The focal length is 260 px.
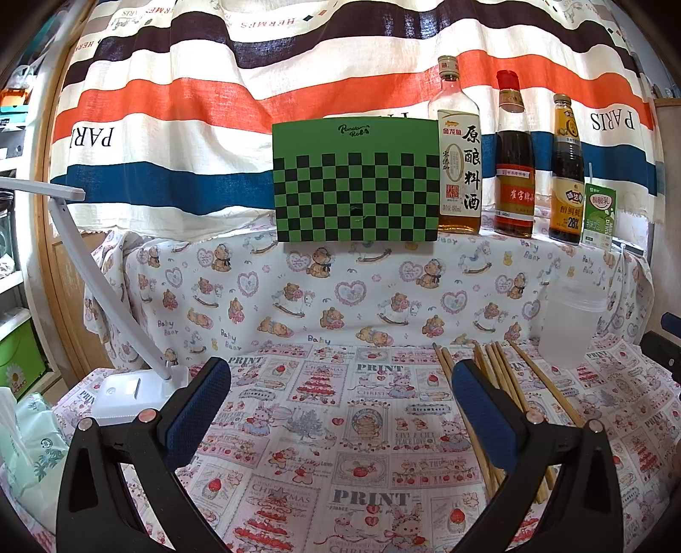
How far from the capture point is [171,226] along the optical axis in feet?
0.973

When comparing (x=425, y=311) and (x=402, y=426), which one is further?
(x=425, y=311)

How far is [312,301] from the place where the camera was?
1.052 ft

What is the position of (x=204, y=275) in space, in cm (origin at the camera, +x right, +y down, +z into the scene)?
(-18.3, -1.3, 32.4)

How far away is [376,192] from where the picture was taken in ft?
0.820

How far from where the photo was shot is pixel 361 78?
0.279 meters

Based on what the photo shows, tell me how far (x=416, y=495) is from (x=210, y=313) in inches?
13.22

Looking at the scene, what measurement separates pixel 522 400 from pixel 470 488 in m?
0.125

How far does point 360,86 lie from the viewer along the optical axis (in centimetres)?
29.2

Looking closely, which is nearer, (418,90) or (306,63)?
(306,63)

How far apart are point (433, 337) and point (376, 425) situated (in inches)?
6.31

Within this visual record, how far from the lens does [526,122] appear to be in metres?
0.254

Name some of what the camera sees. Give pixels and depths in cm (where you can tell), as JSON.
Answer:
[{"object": "white desk lamp", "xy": [124, 387]}, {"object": "cup", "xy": [570, 323]}, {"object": "chopsticks", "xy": [507, 374], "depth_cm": 24.5}, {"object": "green checkered box", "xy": [358, 179], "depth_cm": 24.7}]

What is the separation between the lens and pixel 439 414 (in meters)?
0.211

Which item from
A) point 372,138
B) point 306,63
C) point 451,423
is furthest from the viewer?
point 306,63

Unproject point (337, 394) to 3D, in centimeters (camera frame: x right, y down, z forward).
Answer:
(-0.2, 11.3, 25.1)

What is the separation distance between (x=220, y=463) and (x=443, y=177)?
0.380m

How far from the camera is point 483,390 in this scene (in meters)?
0.074
